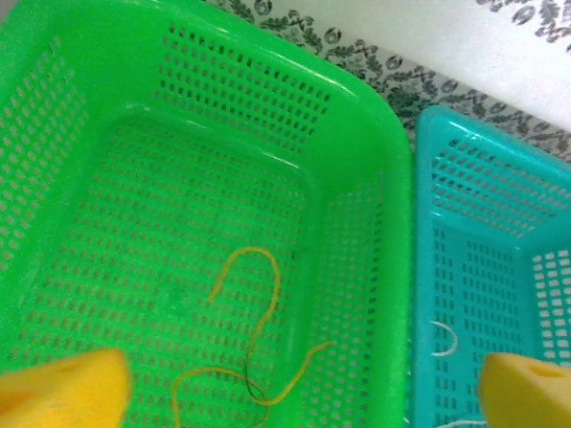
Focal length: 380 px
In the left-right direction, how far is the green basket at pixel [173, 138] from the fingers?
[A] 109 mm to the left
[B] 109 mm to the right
A
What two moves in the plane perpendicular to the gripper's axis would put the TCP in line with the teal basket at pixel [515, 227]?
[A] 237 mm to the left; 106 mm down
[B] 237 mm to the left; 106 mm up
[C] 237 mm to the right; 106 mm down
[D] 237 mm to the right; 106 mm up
C
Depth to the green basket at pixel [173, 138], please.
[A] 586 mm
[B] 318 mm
B
